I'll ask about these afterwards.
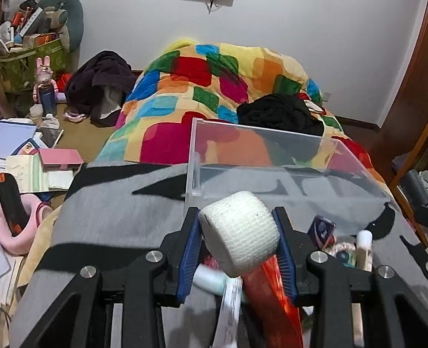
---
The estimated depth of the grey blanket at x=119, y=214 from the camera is 25.1 centimetres.
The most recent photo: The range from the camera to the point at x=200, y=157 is 36.4 centimetres.
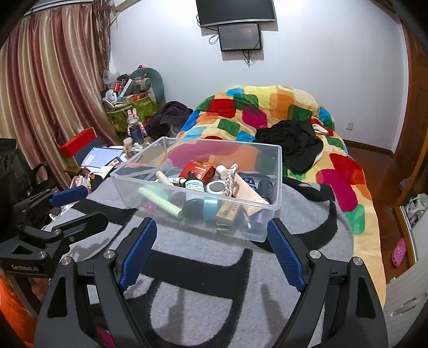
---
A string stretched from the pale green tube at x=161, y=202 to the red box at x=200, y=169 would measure 11.5 centimetres.
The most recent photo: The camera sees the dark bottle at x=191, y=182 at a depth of 25.5 centimetres.
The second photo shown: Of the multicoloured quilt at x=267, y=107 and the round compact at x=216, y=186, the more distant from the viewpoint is the multicoloured quilt.
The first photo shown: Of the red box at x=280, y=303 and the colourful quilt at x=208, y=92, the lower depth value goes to the red box.
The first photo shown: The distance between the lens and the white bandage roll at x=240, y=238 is 9.1 centimetres.
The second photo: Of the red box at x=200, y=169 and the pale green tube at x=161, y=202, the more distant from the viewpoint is the red box.
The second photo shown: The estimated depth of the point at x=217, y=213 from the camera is 19.8 centimetres.
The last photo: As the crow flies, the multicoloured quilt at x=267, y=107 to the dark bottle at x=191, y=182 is 73.7 centimetres.
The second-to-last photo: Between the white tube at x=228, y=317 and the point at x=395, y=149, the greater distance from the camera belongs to the point at x=395, y=149.
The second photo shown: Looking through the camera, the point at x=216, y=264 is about 18.4 centimetres away.
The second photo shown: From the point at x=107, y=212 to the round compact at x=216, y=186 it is 21.8 centimetres.
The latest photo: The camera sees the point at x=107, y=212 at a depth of 27.2 centimetres.
